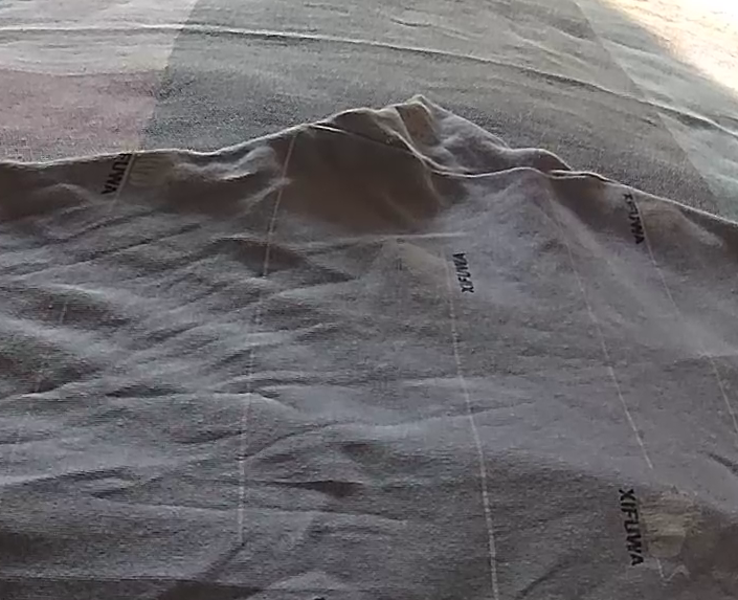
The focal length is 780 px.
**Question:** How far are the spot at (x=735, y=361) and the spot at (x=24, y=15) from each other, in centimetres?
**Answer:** 35.1 centimetres

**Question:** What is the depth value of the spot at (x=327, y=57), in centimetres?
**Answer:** 34.8 centimetres

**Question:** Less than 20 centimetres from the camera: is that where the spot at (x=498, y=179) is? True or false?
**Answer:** False

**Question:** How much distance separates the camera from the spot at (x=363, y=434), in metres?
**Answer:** 0.178 metres

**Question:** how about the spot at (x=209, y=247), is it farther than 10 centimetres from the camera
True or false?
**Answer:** True

